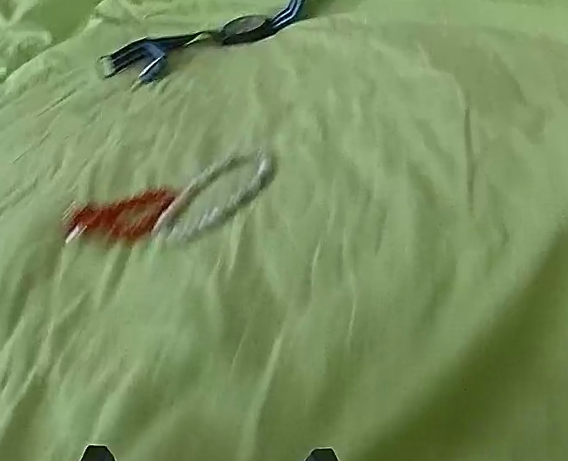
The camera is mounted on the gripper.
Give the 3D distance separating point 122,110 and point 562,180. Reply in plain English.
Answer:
As the crow flies, point 122,110 to point 562,180 is 28.8 cm.
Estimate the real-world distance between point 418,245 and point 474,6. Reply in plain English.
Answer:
A straight line from point 418,245 to point 474,6 would be 23.3 cm long.
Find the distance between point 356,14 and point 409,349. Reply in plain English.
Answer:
The distance separating point 356,14 and point 409,349 is roughly 29.3 cm.
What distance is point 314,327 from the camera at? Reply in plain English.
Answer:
The estimated depth of point 314,327 from the camera is 18.5 cm.
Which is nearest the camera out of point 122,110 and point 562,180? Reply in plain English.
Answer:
Of point 122,110 and point 562,180, nearest the camera position is point 562,180.
